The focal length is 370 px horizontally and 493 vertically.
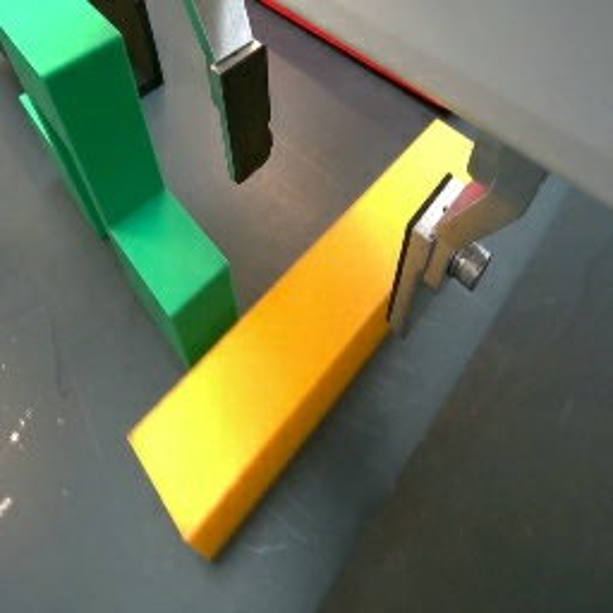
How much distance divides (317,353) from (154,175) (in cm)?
9.7

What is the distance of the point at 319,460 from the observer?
0.548ft

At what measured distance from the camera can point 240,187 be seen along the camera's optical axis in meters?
0.24

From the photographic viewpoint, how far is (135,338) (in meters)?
0.20

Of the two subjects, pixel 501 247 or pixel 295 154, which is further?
pixel 295 154

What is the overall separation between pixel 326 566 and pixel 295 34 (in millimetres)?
314

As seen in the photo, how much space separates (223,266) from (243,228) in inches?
2.90

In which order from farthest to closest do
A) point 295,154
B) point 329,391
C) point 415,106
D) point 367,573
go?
point 415,106, point 295,154, point 329,391, point 367,573

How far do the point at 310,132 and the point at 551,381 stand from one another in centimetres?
19.2

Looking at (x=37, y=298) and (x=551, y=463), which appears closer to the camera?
(x=551, y=463)

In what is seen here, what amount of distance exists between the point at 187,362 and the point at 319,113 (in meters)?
0.18

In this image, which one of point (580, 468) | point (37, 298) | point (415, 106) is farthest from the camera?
point (415, 106)

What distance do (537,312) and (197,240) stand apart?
0.15 m

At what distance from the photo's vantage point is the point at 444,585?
113 mm

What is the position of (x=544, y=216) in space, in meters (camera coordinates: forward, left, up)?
(0.229, -0.152, 0.042)

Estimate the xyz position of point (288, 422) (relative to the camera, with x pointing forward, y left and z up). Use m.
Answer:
(0.139, 0.004, -0.032)

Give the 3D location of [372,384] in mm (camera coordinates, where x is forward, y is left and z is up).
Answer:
(182, -35, -29)

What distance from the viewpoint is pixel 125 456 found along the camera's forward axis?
0.17 meters

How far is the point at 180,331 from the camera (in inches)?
6.12

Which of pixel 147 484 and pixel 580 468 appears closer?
pixel 580 468

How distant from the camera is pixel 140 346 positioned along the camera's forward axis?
193 millimetres

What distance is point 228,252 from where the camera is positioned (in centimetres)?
22.0

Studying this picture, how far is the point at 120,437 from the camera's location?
0.17m
